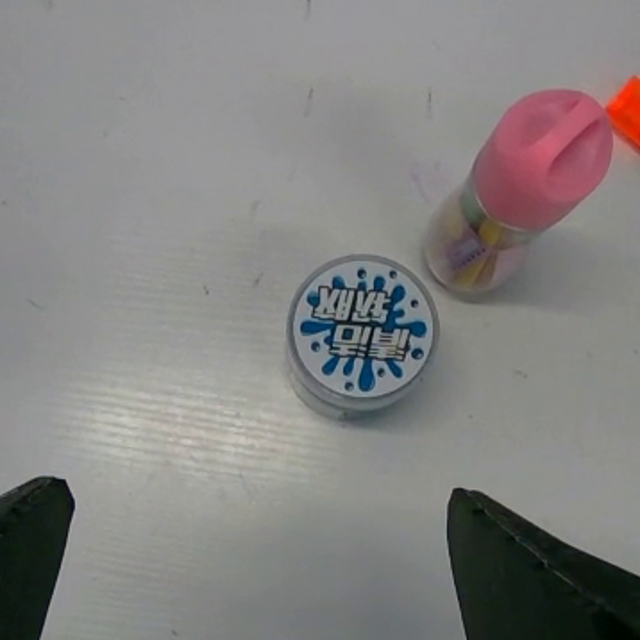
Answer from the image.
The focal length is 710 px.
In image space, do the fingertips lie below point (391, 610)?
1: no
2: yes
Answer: 1
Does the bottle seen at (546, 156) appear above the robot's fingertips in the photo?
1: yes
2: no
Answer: 1
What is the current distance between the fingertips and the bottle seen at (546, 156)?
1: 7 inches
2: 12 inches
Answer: 1
